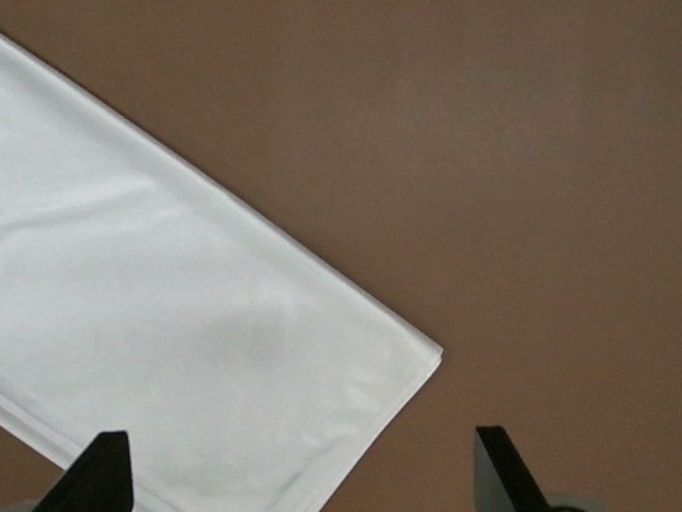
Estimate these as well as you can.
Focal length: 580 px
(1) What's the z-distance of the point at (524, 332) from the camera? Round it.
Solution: The camera sees the point at (524, 332) at a depth of 0.54 m.
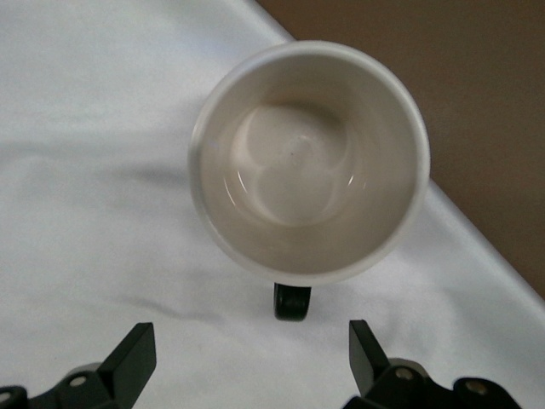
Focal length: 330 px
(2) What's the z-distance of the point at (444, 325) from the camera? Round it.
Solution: The camera sees the point at (444, 325) at a depth of 0.22 m.
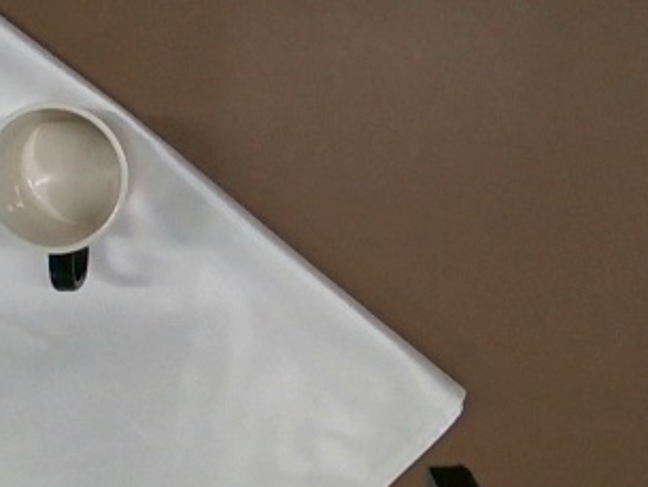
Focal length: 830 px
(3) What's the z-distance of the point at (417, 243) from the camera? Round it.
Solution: The camera sees the point at (417, 243) at a depth of 0.54 m.
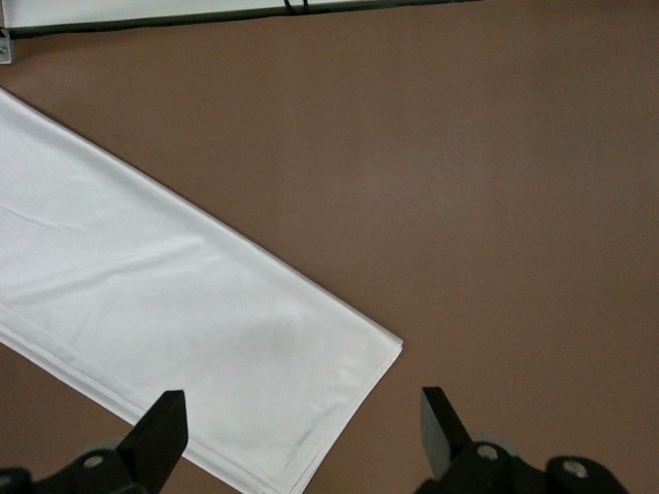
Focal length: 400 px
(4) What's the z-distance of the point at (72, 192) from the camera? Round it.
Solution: The camera sees the point at (72, 192) at a depth of 0.55 m.
